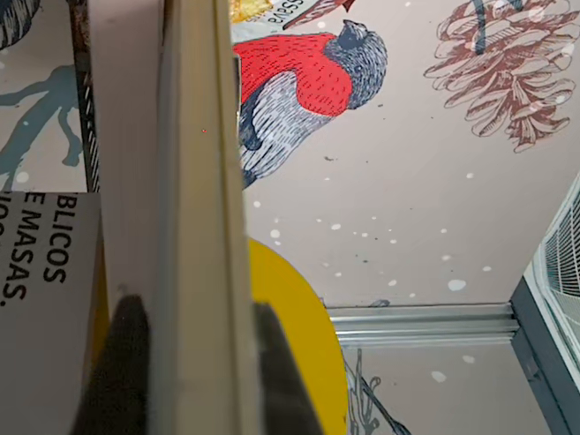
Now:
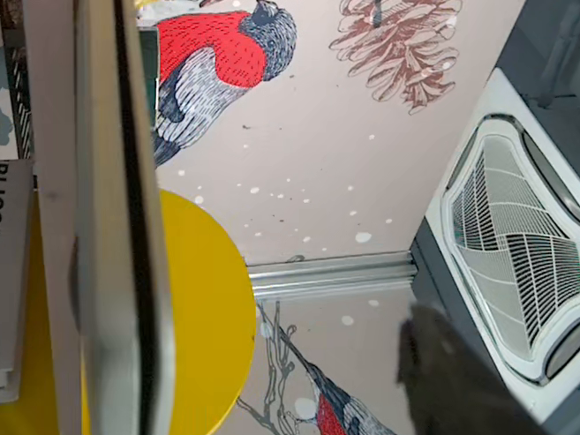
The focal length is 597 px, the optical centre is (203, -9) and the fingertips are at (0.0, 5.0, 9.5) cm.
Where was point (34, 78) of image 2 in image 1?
[100, 107]
